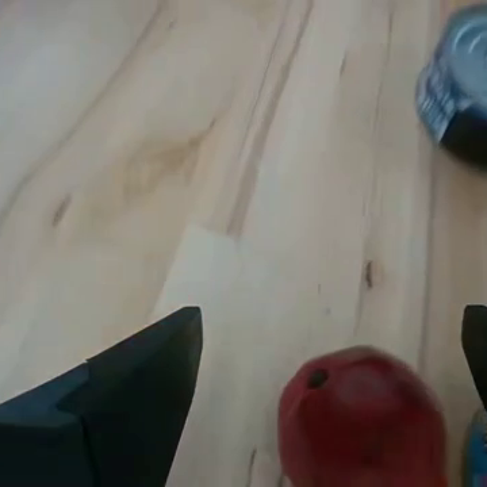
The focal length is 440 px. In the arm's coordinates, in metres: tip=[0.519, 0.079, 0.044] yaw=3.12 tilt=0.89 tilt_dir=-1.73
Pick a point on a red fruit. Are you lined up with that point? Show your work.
Red fruit: at (363, 411)
Where the gripper would land if lowered straight down: (306, 373)
Error right in the picture ≈ 0.006 m
Error up in the picture ≈ -0.019 m
Picture right, in the arm's axes = (cos(yaw), sin(yaw)) = (cos(3.12), sin(3.12)) = (-1.000, 0.022)
Picture up, in the arm's axes = (-sin(yaw), cos(yaw)) = (-0.022, -1.000)
Move = error right × picture right + error up × picture up = 0.006 × (-1.000, 0.022) + (-0.019) × (-0.022, -1.000) = (-0.006, 0.019) m
Target = tip + move = (0.519, 0.079) + (-0.006, 0.019) = (0.513, 0.098) m
Distance to move = √((-0.006)² + 0.019²) = 0.01992 m
Lined up (within 0.02 m)? 0.01992 < 0.02, so yes
